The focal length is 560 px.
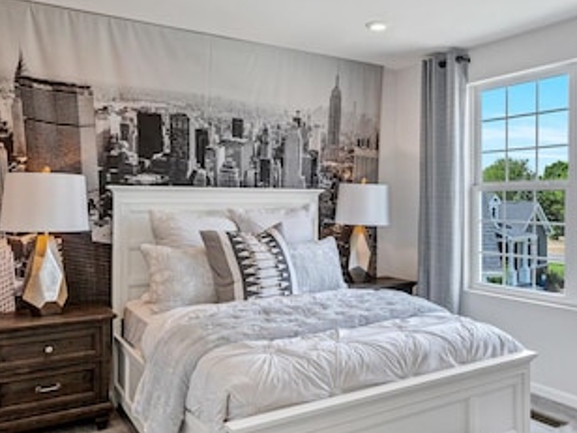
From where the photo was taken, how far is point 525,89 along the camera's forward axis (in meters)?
3.78

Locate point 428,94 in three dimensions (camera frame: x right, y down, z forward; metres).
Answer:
(1.11, -0.97, 4.33)

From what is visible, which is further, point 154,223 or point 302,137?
point 302,137

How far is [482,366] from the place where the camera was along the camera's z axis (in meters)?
2.44

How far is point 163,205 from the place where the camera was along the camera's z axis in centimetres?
389

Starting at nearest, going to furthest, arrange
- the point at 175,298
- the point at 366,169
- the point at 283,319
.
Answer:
the point at 283,319 → the point at 175,298 → the point at 366,169

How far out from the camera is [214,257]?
335 cm

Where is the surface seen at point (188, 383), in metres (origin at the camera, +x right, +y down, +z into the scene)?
(-0.38, 0.66, 2.35)

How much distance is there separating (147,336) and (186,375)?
2.29ft

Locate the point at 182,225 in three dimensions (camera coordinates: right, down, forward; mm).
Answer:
(-638, 55, 3703)

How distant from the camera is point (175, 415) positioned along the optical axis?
2.37m

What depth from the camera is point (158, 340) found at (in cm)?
276

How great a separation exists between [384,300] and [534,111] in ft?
5.88

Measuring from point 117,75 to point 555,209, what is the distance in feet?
9.82

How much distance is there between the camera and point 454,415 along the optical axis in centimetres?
243

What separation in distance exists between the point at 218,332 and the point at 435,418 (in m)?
1.00

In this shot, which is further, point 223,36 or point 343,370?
point 223,36

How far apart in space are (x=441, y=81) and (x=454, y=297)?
65.4 inches

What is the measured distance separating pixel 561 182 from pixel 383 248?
1.72 meters

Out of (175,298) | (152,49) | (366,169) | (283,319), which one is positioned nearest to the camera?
(283,319)

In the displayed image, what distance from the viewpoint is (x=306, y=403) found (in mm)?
2092

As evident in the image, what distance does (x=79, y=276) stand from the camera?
3.71 m

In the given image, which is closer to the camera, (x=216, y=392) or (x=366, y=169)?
(x=216, y=392)
